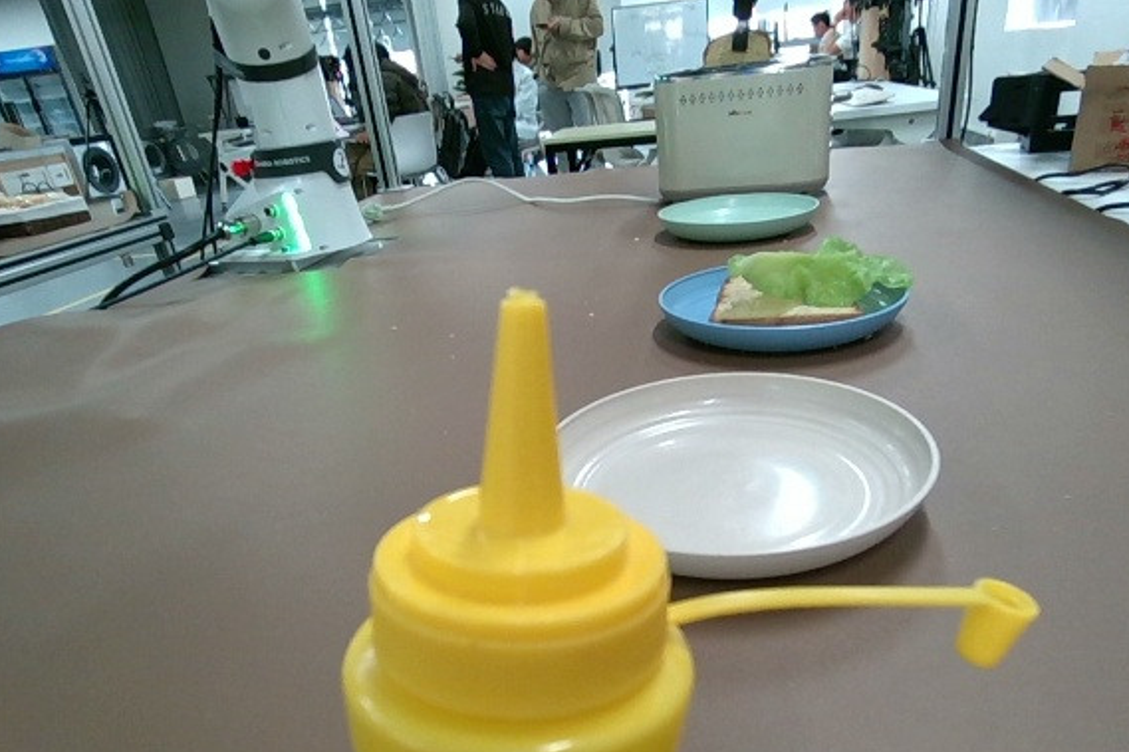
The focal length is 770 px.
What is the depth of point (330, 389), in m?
0.599
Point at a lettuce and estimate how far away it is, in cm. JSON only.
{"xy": [838, 274], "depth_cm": 59.3}
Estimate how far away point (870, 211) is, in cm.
98.4
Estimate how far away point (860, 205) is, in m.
1.015
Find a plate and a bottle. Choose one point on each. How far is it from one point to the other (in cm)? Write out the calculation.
Plate: at (758, 473), depth: about 40.5 cm
Bottle: at (520, 669), depth: about 8.3 cm
Difference in the image plane: about 10.1 cm
Depth difference = 40.5 - 8.3 = 32.2 cm
Straight-line distance = sqrt(difference in the image plane^2 + depth difference^2) = sqrt(10.1^2 + 32.2^2) = 33.7 cm
